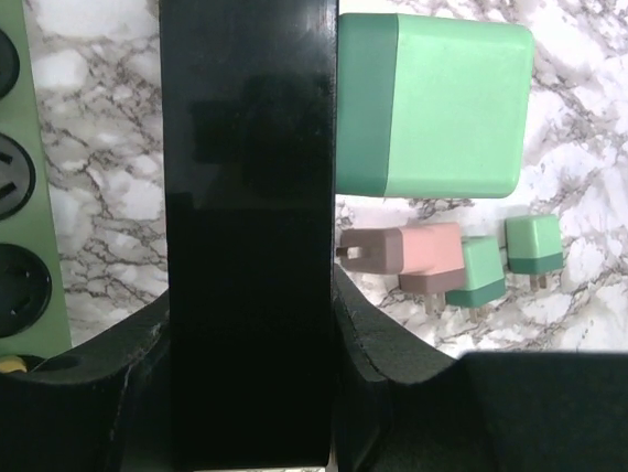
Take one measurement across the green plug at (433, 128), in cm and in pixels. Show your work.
Real span: about 3.9 cm
Edges: (432, 197), (436, 18)
Span in the image = sqrt((436 - 432)^2 + (197 - 18)^2) = 179 px
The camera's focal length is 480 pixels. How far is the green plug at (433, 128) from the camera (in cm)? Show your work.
Distance from the camera = focal length * real span / span in the image = 480 * 3.9 / 179 = 10.5 cm
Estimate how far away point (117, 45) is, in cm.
23.8
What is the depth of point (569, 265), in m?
0.445
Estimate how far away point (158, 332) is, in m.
0.089
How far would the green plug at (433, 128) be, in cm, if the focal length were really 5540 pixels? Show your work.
Distance from the camera = focal length * real span / span in the image = 5540 * 3.9 / 179 = 120.7 cm
